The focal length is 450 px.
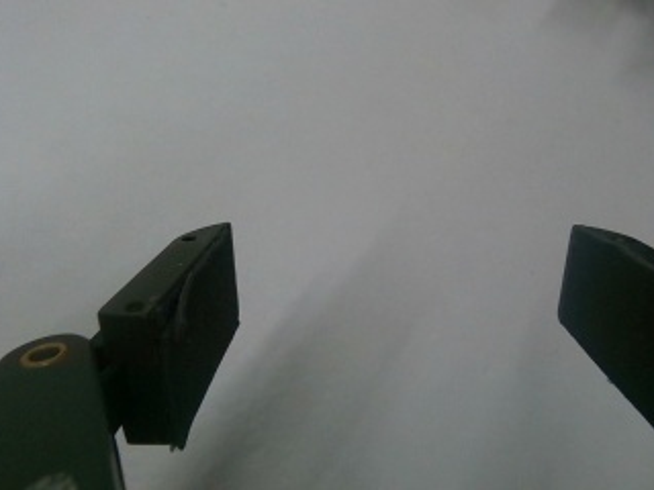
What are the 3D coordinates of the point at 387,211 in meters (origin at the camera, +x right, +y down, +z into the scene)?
(0.023, -0.013, 0.168)

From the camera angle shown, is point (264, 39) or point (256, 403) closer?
point (256, 403)

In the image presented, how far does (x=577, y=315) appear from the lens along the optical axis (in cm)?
9.0

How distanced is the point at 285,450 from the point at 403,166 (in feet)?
0.374

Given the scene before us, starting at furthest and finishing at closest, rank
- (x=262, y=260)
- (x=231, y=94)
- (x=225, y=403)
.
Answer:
(x=231, y=94) > (x=262, y=260) > (x=225, y=403)

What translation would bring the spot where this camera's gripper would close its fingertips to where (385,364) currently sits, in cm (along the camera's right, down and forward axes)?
(0.2, 3.6, 2.8)

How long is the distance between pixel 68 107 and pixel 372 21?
147 millimetres

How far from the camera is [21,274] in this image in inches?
5.44

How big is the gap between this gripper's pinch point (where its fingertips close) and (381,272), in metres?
0.045

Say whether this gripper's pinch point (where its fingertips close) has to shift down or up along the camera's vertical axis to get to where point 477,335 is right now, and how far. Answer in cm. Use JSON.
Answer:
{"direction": "down", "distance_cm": 2.9}

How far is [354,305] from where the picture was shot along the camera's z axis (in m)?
0.148

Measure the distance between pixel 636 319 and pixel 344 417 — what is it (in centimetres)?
8.3

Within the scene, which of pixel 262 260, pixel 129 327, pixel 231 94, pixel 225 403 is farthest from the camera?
pixel 231 94

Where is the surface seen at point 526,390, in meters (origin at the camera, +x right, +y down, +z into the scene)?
(0.065, 0.048, 0.140)

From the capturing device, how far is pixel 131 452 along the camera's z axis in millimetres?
119

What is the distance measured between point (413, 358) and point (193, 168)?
0.103 metres

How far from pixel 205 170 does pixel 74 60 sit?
0.077 metres

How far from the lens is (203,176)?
0.541 feet

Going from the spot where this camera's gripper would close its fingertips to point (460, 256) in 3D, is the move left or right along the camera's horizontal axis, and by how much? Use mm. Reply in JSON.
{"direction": "right", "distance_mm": 33}

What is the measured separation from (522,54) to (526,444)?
0.197m

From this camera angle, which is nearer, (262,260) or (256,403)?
(256,403)

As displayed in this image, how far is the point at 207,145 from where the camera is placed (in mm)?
172

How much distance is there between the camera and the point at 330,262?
0.506 feet

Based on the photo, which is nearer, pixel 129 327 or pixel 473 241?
pixel 129 327

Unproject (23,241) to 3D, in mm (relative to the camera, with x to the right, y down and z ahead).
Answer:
(-94, -1, 143)

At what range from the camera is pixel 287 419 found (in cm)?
12.8

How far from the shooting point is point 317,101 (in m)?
0.192
